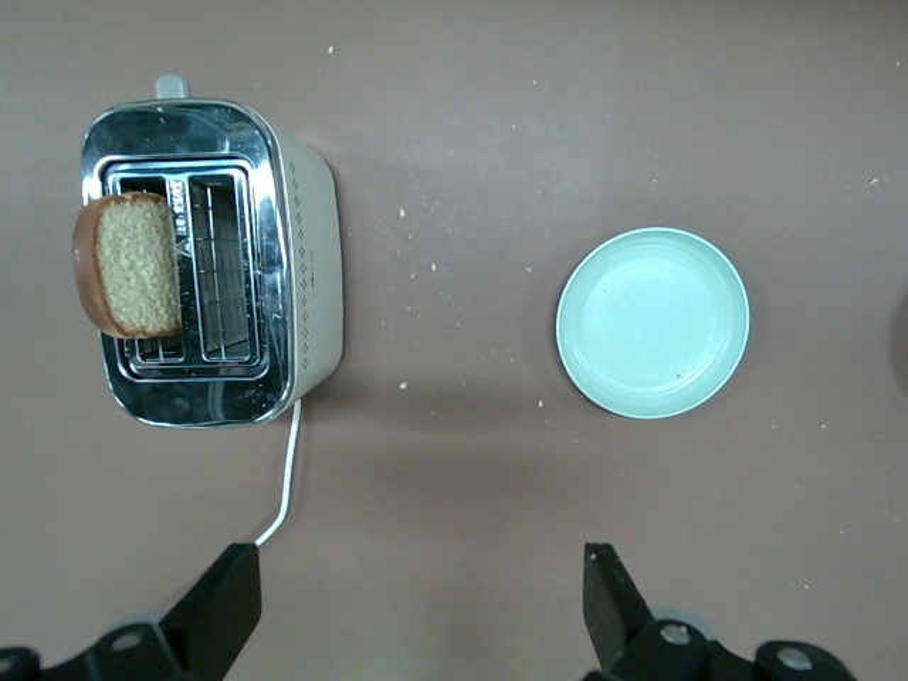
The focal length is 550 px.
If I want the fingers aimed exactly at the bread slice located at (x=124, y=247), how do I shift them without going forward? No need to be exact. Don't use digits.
Left by two hundred twenty-three millimetres, up by one hundred twelve millimetres

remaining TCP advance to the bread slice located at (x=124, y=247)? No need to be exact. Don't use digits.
Two hundred twenty-six millimetres

